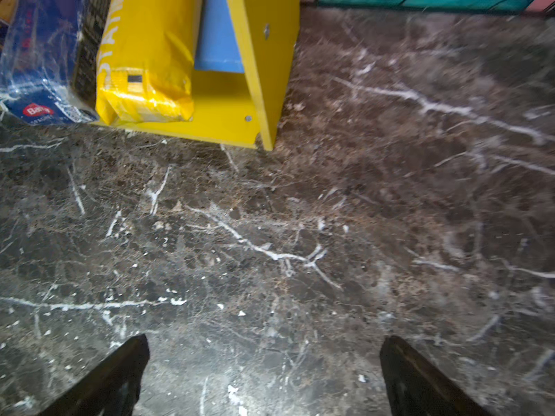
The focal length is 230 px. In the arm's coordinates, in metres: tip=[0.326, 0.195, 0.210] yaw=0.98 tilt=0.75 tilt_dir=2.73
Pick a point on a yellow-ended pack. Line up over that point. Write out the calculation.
Yellow-ended pack: pixel (151, 29)
Where the gripper would land: (287, 305)
Gap right in the picture ≈ -0.081 m
Gap up in the picture ≈ 0.189 m
Picture right, in the arm's axes = (cos(yaw), sin(yaw)) = (cos(0.98), sin(0.98)) = (0.557, 0.830)
Picture up, in the arm's axes = (-sin(yaw), cos(yaw)) = (-0.830, 0.557)
Move = gap right * picture right + gap up * picture up = -0.081 * (0.557, 0.830) + 0.189 * (-0.830, 0.557) = (-0.202, 0.038) m
Goal = tip + move = (0.326, 0.195) + (-0.202, 0.038) = (0.124, 0.233) m
Length of the move = sqrt((-0.202)^2 + 0.038^2) = 0.206 m
Lined up before the move (within 0.02 m)? 0.206 >= 0.02, so no
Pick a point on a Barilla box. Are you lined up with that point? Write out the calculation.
Barilla box: pixel (45, 88)
Where the gripper would land: (287, 305)
Gap right in the picture ≈ -0.163 m
Gap up in the picture ≈ 0.155 m
Picture right, in the arm's axes = (cos(yaw), sin(yaw)) = (cos(0.98), sin(0.98)) = (0.557, 0.830)
Picture up, in the arm's axes = (-sin(yaw), cos(yaw)) = (-0.830, 0.557)
Move = gap right * picture right + gap up * picture up = -0.163 * (0.557, 0.830) + 0.155 * (-0.830, 0.557) = (-0.219, -0.049) m
Goal = tip + move = (0.326, 0.195) + (-0.219, -0.049) = (0.107, 0.146) m
Length of the move = sqrt((-0.219)^2 + (-0.049)^2) = 0.224 m
Lined up (within 0.02 m)? 0.224 >= 0.02, so no
